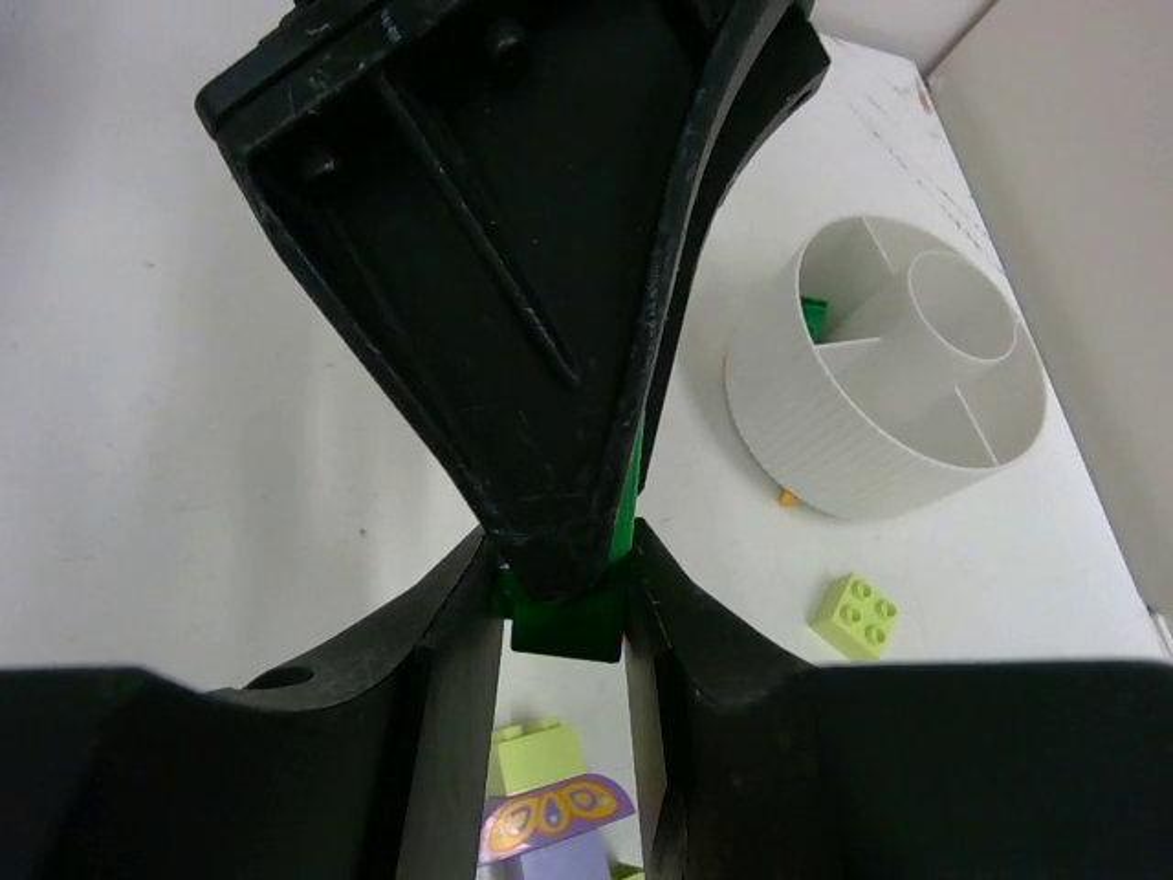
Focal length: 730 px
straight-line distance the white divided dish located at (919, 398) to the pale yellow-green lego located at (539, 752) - 0.239 m
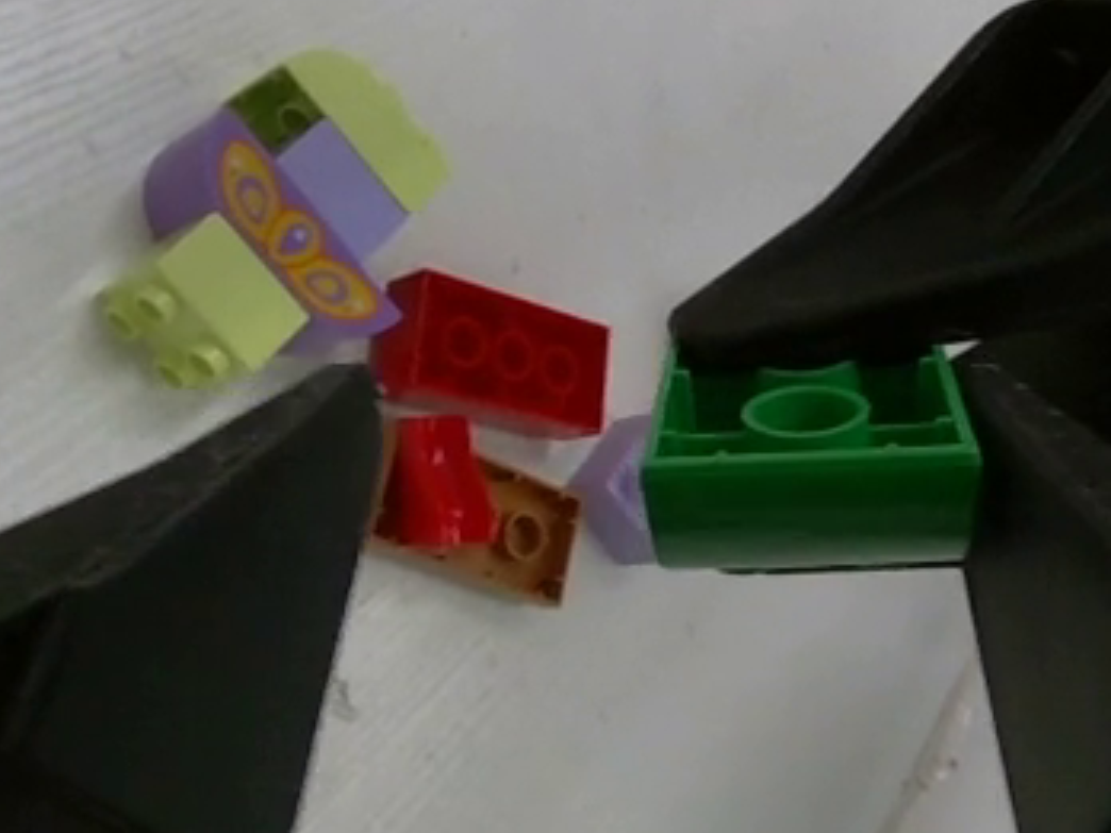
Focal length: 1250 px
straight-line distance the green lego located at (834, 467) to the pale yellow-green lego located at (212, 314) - 0.187 m
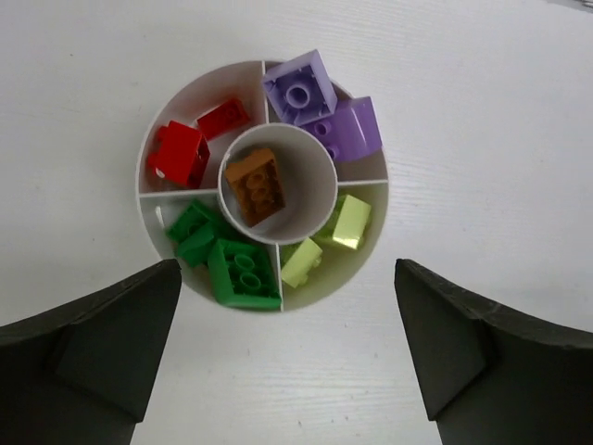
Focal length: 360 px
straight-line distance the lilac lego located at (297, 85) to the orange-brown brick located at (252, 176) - 0.056 m
